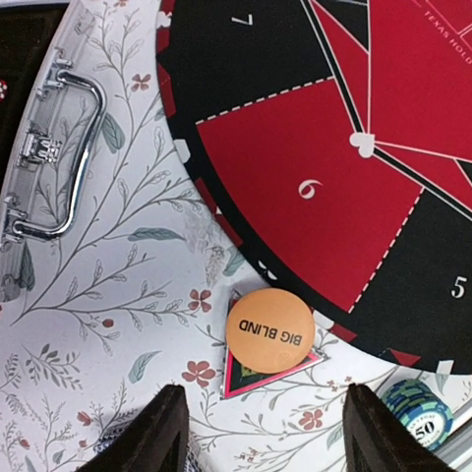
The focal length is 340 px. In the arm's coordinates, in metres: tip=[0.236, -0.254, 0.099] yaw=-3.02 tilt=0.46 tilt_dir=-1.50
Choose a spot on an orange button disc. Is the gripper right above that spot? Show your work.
Orange button disc: at (270, 329)
Going straight down, the gripper lands at: (263, 330)
Gap right in the picture: about 0.004 m
Gap up in the picture: about 0.001 m
Picture right, in the arm's axes = (cos(yaw), sin(yaw)) = (cos(-3.02), sin(-3.02)) = (-0.993, -0.121)
Picture up, in the arm's axes = (-sin(yaw), cos(yaw)) = (0.121, -0.993)
Move = gap right * picture right + gap up * picture up = 0.004 * (-0.993, -0.121) + 0.001 * (0.121, -0.993) = (-0.004, -0.001) m
Goal = tip + move = (0.236, -0.254) + (-0.004, -0.001) = (0.232, -0.255) m
Length of the move = sqrt((-0.004)^2 + (-0.001)^2) = 0.004 m
Lined up (within 0.02 m)? 0.004 < 0.02, so yes
